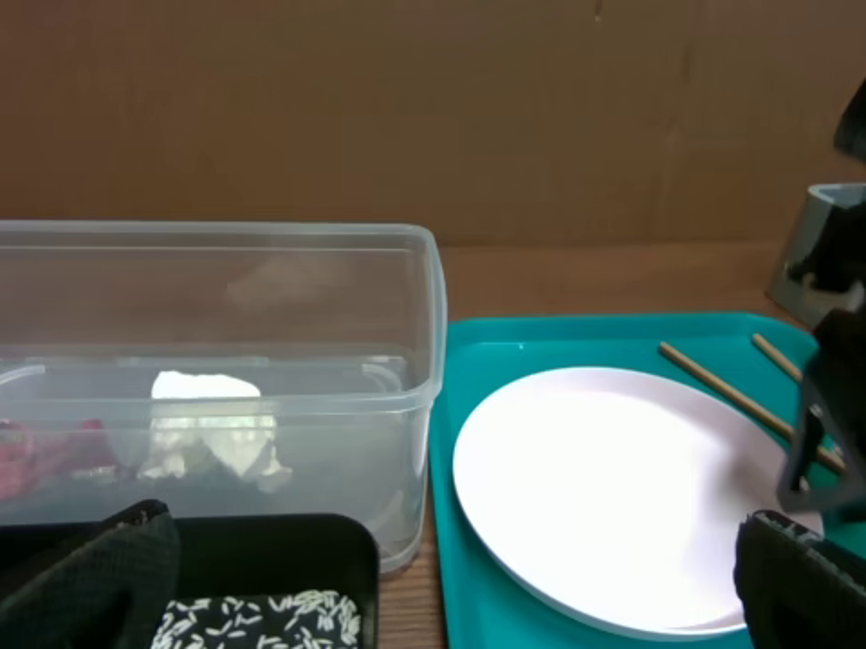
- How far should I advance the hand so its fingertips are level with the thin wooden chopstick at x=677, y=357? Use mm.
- ~305 mm
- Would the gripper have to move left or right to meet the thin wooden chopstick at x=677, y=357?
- right
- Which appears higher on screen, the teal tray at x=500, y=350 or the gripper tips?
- the teal tray at x=500, y=350
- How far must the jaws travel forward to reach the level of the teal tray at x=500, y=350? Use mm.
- ~317 mm
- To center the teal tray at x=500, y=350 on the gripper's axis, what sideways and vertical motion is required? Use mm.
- right by 30 mm; down by 138 mm
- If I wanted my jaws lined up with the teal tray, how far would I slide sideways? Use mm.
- right by 30 mm
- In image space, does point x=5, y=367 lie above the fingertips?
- yes
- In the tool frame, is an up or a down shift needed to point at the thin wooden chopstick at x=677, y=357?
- down
